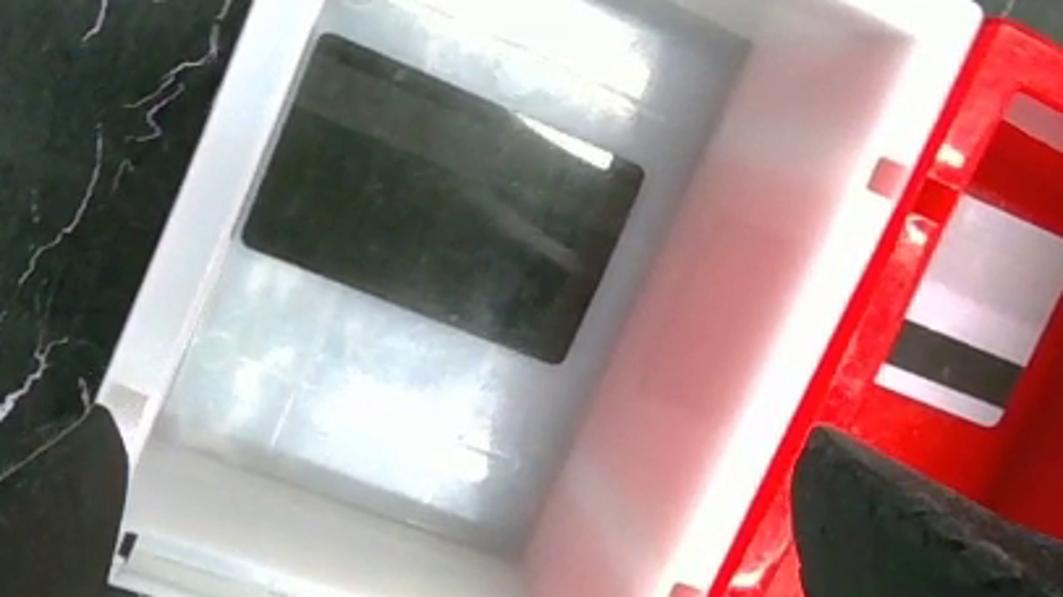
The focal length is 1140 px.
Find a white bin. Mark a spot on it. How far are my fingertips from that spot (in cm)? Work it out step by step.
Where the fingertips would meet: at (448, 437), depth ≈ 14.9 cm
White bin: at (459, 375), depth ≈ 28.4 cm
Forward = object depth − fingertip depth = 28.4 − 14.9 = 13.5 cm
Right of the fingertips ≈ 0.1 cm
Down from the fingertips ≈ 0.1 cm
Total distance = √(forward² + right² + down²) = √(13.5² + 0.1² + 0.1²) = 13.5 cm
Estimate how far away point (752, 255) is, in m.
0.234
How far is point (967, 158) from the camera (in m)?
0.207
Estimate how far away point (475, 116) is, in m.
0.271
